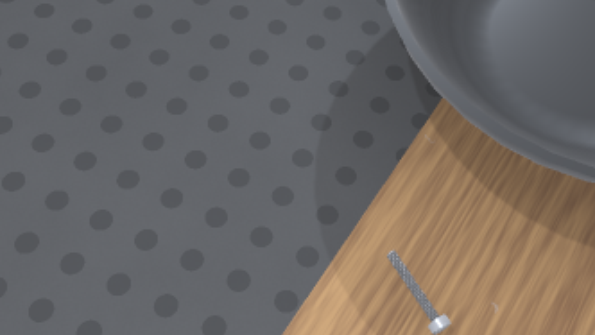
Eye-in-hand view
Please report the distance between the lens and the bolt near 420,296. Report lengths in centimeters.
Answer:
roughly 19.3cm
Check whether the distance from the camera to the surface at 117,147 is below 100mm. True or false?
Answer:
false
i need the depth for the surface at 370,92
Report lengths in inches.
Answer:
roughly 9.0in
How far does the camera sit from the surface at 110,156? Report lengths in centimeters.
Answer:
roughly 21.4cm
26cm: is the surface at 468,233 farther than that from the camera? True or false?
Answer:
false
